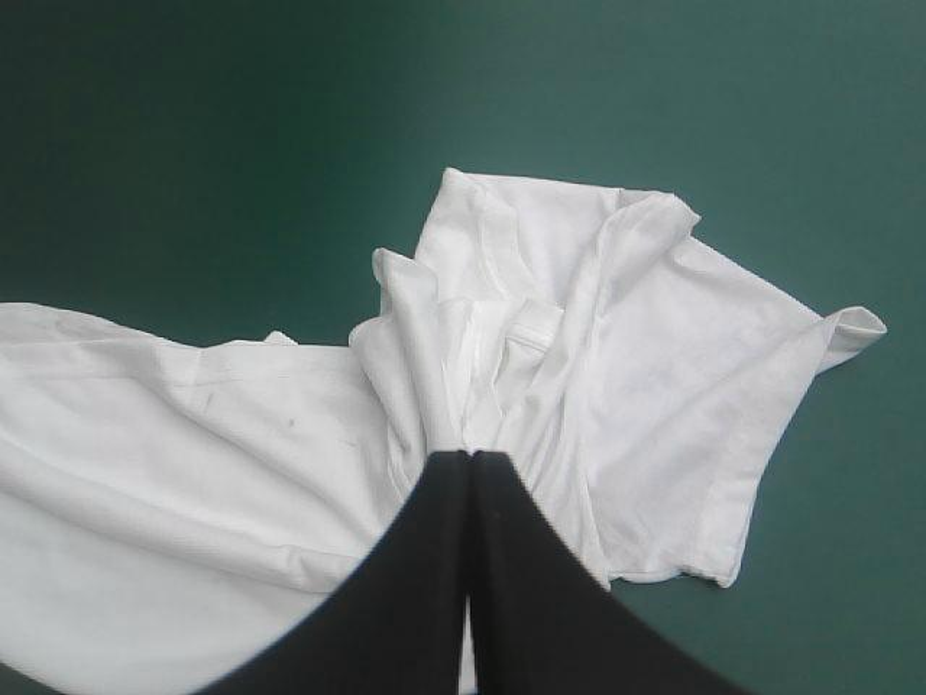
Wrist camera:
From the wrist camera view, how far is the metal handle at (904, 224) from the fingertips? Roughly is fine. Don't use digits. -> no metal handle visible
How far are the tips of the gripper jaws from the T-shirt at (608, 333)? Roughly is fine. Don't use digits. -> thirty centimetres
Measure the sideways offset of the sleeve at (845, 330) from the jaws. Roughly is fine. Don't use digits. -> right: twenty-one centimetres
